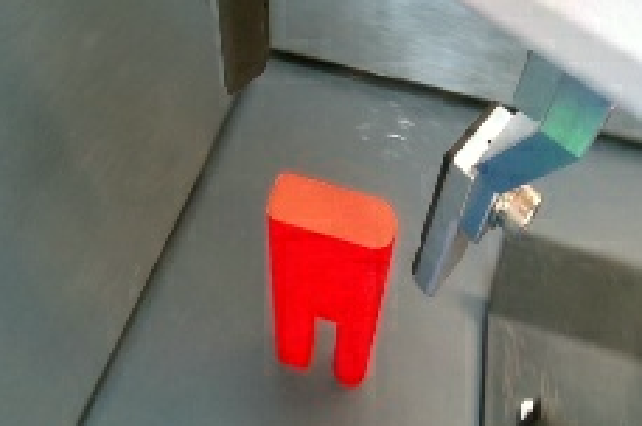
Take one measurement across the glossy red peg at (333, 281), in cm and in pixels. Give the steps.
Real size ~ 4.9 cm
Edge pixels: (274, 269), (384, 292)
Apparent size = sqrt((384 - 274)**2 + (292 - 269)**2) = 112 px
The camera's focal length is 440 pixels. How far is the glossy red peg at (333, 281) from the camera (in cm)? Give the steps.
Depth = focal length * real size / apparent size = 440 * 4.9 / 112 = 19.2 cm
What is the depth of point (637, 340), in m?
0.248
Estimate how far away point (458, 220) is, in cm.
11.7
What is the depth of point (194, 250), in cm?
29.4
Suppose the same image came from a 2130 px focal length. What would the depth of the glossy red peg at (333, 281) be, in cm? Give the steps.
Depth = focal length * real size / apparent size = 2130 * 4.9 / 112 = 93.2 cm
